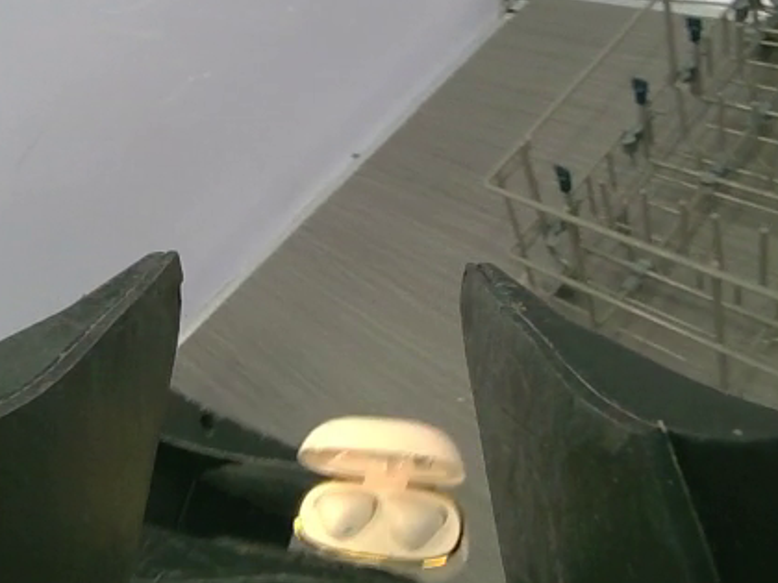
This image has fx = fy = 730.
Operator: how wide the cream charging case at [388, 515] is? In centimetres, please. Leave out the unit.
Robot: 4.7
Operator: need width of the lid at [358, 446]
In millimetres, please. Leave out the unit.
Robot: 18
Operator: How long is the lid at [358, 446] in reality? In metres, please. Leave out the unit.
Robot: 0.049
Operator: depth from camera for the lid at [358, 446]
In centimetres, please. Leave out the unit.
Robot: 22.2
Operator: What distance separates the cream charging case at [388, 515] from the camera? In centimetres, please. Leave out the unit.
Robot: 21.7
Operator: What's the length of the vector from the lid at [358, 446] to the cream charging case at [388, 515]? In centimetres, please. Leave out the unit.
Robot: 2.1
